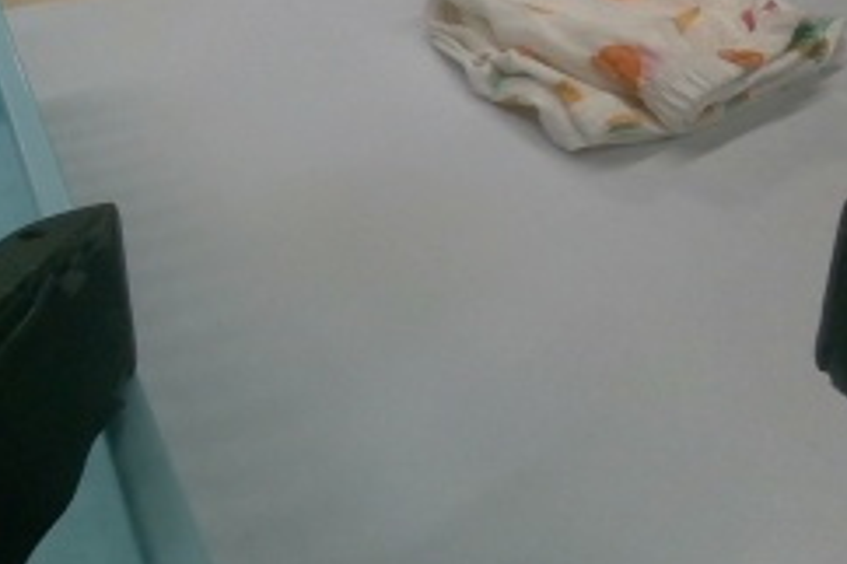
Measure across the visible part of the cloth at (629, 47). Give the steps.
Real span ≈ 15.3 cm
Edge pixels: (466, 72), (833, 17)
Apparent span = √((833 - 466)² + (72 - 17)²) = 371 px
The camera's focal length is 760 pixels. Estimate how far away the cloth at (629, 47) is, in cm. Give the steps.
Depth = focal length × real span / apparent span = 760 × 15.3 / 371 = 31.3 cm
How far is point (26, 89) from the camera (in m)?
0.155
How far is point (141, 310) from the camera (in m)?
0.222
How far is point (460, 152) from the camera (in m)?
0.285
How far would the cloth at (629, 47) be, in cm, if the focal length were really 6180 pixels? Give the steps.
Depth = focal length × real span / apparent span = 6180 × 15.3 / 371 = 254.9 cm
